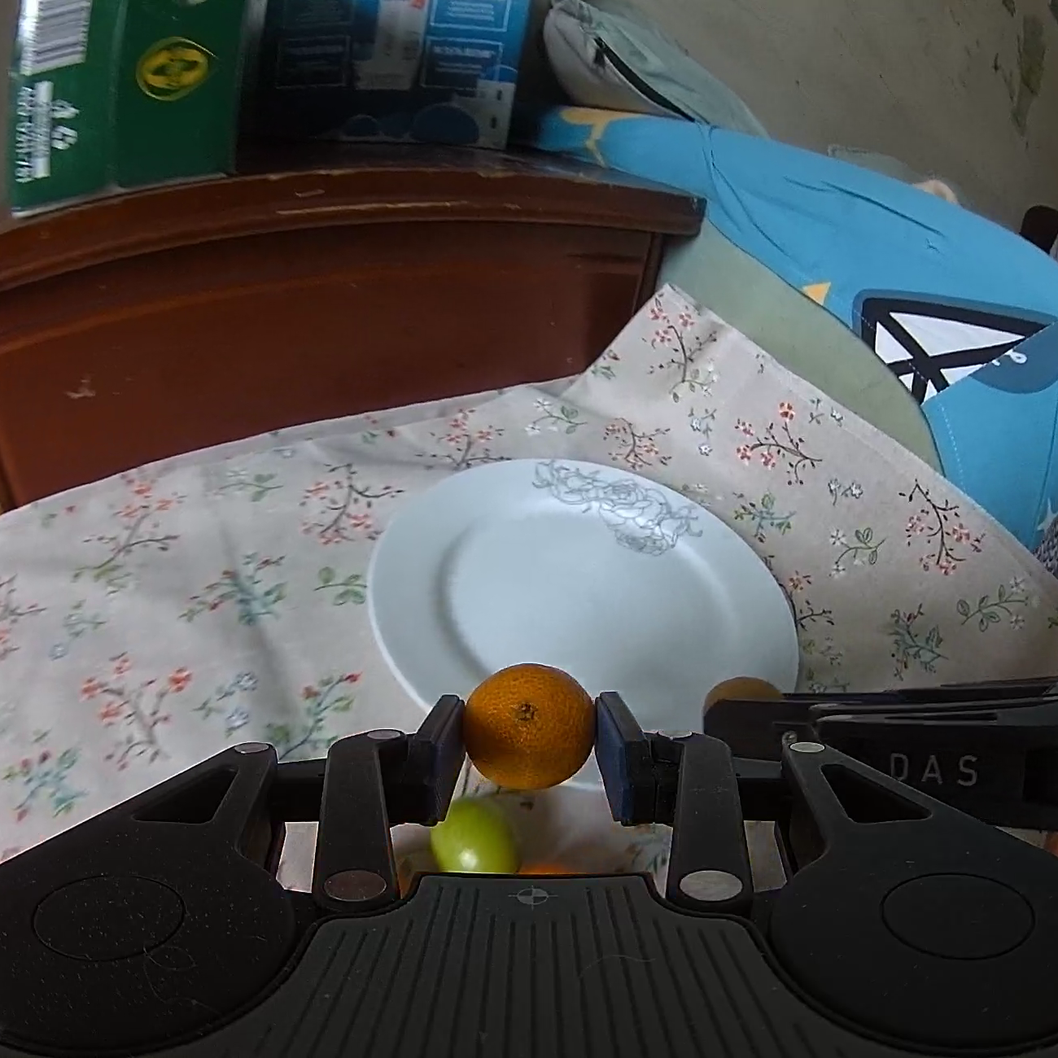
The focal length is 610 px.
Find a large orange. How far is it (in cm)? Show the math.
Location: (531, 721)
Opposite edges: (528, 664), (528, 789)
Size in the image = 789 − 664 = 125 px
Physical size ≈ 3.0 cm
Depth = focal length × physical size / size in the image = 610 × 3.0 / 125 = 14.6 cm
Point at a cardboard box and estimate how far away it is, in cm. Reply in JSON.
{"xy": [368, 72], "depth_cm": 38.2}
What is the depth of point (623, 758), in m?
0.108
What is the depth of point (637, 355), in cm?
39.9
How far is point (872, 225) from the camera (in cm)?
27.1
